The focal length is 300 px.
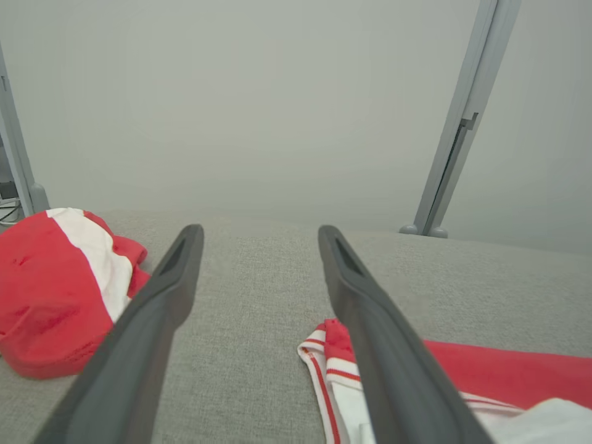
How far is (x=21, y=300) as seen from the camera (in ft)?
0.65

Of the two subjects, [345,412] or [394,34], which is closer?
[345,412]

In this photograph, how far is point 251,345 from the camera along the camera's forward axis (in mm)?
231

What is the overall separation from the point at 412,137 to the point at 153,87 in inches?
22.13

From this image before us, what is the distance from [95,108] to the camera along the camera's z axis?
2.076ft

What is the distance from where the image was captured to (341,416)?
192 millimetres

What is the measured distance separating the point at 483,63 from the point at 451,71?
0.06m

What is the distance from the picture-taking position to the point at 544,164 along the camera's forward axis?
0.67 m

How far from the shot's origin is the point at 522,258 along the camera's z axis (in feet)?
1.33

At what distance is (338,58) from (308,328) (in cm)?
52.5

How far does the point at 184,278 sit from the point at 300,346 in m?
0.18

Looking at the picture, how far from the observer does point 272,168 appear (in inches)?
27.03

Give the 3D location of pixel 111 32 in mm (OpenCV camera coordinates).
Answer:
(-375, -388, 561)

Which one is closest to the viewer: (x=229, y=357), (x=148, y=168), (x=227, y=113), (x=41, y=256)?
(x=229, y=357)

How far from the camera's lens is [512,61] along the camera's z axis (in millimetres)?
575

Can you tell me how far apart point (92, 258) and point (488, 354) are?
34.4cm

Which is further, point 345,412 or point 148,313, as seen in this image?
point 345,412

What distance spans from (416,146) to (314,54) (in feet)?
0.93

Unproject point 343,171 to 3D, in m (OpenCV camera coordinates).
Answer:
(0.105, -0.113, 0.683)

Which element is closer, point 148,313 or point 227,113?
point 148,313

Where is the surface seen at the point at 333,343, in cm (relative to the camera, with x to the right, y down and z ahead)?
(2.8, 9.1, 22.9)

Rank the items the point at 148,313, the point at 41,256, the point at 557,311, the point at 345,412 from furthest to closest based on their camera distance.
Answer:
the point at 557,311 → the point at 41,256 → the point at 345,412 → the point at 148,313

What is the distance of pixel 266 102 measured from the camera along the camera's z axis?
62.0 cm
